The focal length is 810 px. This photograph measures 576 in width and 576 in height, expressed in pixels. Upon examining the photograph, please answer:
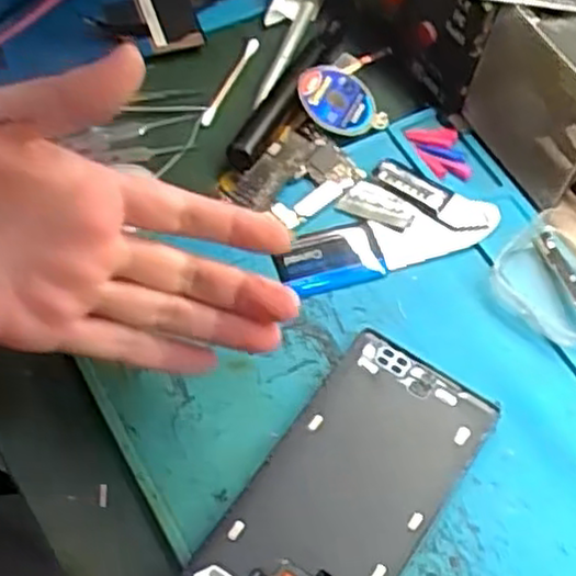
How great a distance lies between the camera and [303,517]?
0.341 meters

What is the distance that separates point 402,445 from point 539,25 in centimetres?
21.2

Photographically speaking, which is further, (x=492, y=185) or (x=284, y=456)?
(x=492, y=185)

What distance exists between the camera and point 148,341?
34.0cm

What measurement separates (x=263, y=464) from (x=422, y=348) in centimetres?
9.6

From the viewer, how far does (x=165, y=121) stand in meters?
0.447

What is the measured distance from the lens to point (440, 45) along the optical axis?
44.8cm

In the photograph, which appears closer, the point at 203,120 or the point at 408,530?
the point at 408,530

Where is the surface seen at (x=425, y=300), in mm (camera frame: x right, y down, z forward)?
(68, 6, 401)

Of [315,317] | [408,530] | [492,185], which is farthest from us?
[492,185]

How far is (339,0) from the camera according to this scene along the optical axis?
49.2 centimetres

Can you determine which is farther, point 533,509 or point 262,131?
point 262,131

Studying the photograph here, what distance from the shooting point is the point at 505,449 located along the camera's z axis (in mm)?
365

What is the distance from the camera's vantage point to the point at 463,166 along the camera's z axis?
0.451 m

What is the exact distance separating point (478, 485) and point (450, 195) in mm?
161

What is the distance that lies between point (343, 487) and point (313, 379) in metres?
0.057

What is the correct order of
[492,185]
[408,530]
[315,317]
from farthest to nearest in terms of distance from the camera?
[492,185], [315,317], [408,530]

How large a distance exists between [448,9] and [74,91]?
217 millimetres

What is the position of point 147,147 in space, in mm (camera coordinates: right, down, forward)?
(-73, -73, 439)

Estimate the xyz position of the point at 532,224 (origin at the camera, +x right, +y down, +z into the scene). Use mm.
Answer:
(128, -33, 422)

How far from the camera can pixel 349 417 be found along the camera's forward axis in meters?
0.368

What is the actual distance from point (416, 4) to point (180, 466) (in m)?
0.263

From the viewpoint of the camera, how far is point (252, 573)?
326mm
